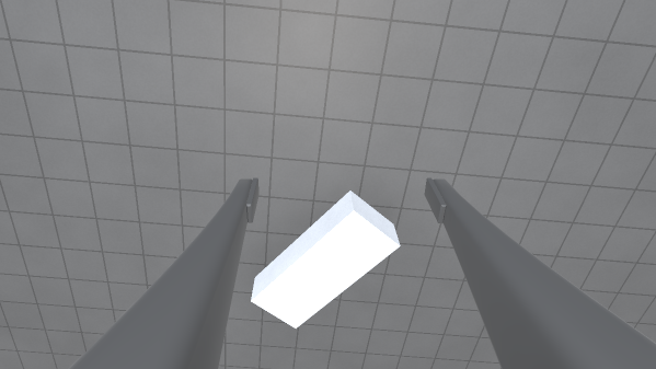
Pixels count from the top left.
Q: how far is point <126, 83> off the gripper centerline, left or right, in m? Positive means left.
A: +0.086
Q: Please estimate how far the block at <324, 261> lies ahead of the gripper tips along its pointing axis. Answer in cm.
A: 2.5
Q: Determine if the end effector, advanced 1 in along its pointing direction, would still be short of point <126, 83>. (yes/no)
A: yes
